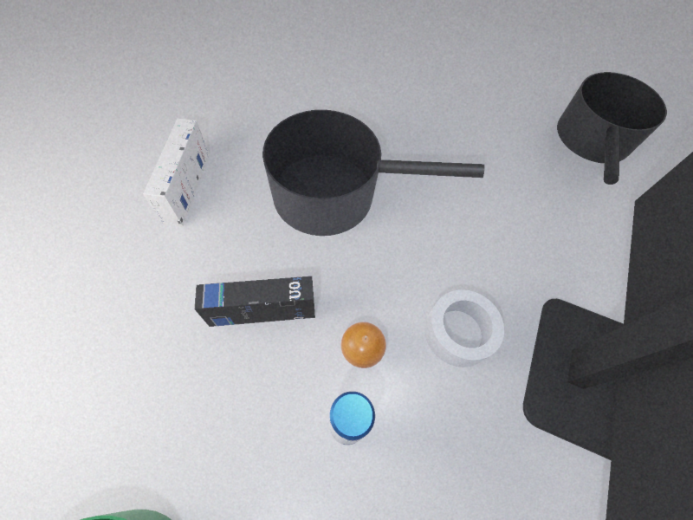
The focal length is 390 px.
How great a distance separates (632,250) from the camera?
614 mm

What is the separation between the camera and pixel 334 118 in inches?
27.92

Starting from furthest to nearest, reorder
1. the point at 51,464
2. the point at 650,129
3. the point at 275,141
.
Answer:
the point at 650,129 > the point at 275,141 > the point at 51,464

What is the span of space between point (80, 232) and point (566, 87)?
109.7 cm

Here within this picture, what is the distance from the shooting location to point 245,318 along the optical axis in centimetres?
60.3

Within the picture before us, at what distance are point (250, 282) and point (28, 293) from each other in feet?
1.262

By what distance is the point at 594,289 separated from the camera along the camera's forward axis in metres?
0.683

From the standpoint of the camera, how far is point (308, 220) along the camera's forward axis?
0.665 m

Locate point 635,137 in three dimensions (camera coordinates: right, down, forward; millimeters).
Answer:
(565, -240, 756)

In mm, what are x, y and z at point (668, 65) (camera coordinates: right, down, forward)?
(826, -499, 993)

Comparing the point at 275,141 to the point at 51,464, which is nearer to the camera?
the point at 51,464

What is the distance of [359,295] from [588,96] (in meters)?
0.705

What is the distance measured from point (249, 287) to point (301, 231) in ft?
0.588

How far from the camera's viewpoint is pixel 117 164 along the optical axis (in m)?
0.764

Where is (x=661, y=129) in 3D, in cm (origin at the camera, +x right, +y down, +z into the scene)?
(71.7, -29.7, 88.1)

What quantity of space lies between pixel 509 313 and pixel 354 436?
0.363 metres

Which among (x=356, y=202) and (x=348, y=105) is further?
(x=348, y=105)

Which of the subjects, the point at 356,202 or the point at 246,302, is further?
the point at 356,202

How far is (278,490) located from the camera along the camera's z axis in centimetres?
52.0

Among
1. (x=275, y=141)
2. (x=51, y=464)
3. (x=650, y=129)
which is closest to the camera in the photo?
(x=51, y=464)

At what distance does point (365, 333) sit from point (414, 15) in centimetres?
92.0

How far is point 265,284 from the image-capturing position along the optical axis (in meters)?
0.570

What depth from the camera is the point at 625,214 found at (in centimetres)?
76.4
